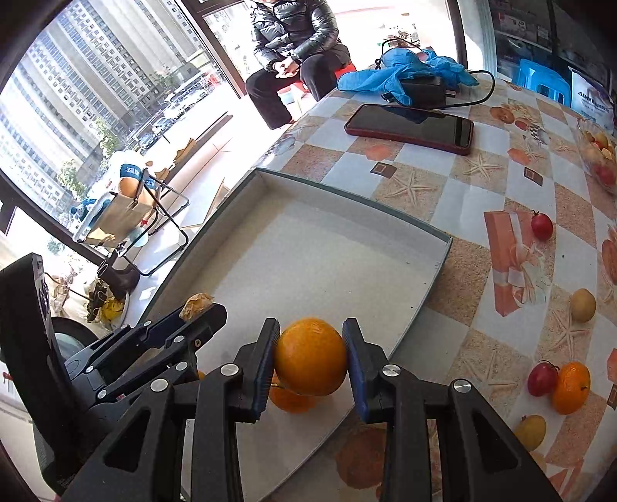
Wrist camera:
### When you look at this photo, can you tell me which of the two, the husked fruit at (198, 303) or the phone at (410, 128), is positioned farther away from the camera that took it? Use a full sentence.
Of the husked fruit at (198, 303) and the phone at (410, 128), the more distant from the viewpoint is the phone.

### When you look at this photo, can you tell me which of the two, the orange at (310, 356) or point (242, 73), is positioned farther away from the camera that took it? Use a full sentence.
Of the orange at (310, 356) and point (242, 73), the more distant from the viewpoint is point (242, 73).

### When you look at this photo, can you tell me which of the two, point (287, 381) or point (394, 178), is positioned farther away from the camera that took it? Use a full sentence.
Of point (287, 381) and point (394, 178), the more distant from the viewpoint is point (394, 178).

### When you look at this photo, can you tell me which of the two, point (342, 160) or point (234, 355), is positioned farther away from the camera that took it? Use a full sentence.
Of point (342, 160) and point (234, 355), the more distant from the viewpoint is point (342, 160).

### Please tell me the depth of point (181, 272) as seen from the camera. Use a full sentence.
The estimated depth of point (181, 272) from the camera is 223 millimetres.

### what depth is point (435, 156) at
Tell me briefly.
Measured from the camera, point (435, 156) is 212 millimetres away.

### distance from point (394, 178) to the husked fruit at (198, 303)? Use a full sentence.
The actual distance between point (394, 178) and the husked fruit at (198, 303) is close to 210 millimetres.

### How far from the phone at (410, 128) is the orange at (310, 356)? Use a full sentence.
The 3D distance between the orange at (310, 356) and the phone at (410, 128) comes to 272 millimetres.

